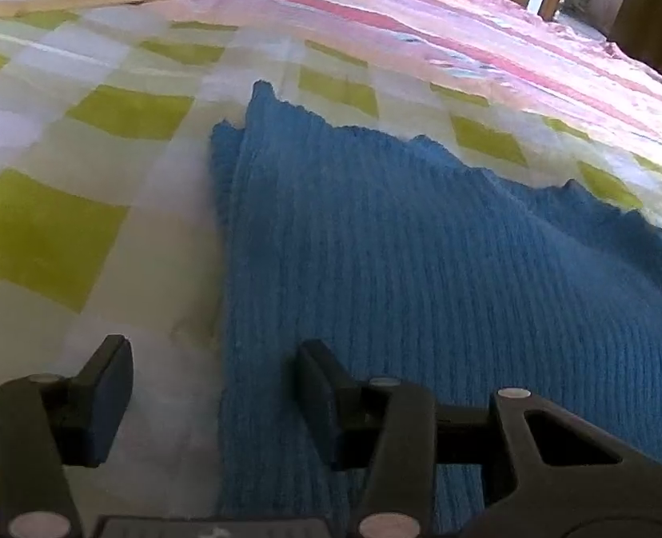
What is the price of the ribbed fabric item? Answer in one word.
Unknown
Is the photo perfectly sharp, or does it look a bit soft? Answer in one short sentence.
The photo looks a bit soft and grainy.
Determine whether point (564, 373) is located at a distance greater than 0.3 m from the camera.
nope
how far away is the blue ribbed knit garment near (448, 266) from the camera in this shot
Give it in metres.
about 0.230 m
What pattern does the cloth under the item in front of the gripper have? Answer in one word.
Checkered
